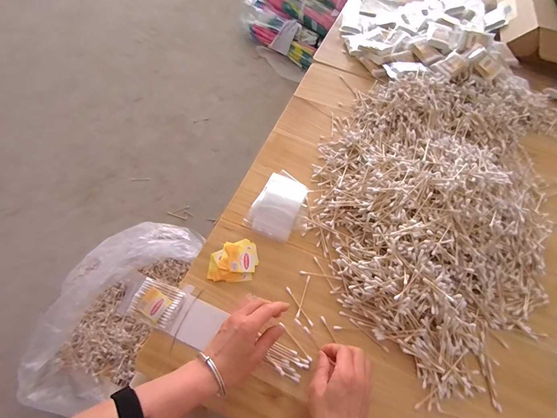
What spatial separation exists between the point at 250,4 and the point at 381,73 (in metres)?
1.24

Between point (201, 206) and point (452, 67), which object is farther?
point (201, 206)

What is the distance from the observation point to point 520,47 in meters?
0.76

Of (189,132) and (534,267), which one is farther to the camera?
(189,132)

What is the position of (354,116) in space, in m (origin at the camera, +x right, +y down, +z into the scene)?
(0.167, -0.204, 0.652)

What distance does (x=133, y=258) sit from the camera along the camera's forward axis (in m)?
0.78

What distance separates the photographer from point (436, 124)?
0.60m

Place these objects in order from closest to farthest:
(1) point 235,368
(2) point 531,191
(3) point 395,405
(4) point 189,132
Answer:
(1) point 235,368, (3) point 395,405, (2) point 531,191, (4) point 189,132

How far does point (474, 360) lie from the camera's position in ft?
1.41

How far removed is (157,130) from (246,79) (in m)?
0.49

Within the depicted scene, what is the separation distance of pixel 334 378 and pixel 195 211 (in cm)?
89.0

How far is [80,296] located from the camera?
73.7 centimetres

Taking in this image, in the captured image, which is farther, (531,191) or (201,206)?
(201,206)

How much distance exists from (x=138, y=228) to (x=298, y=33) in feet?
3.73

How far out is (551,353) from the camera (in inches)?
16.74

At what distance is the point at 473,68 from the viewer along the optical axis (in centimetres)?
65.8

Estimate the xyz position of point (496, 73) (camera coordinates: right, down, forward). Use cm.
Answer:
(47.1, -29.4, 64.2)

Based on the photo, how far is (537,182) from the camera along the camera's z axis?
572 mm

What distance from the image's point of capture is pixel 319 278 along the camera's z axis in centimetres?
47.8

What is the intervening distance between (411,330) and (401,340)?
2.1cm

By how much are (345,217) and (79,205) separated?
1053 millimetres

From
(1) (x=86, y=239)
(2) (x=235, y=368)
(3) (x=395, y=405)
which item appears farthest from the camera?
(1) (x=86, y=239)

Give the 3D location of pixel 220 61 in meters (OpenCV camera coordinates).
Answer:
(-0.276, -0.704, 1.419)
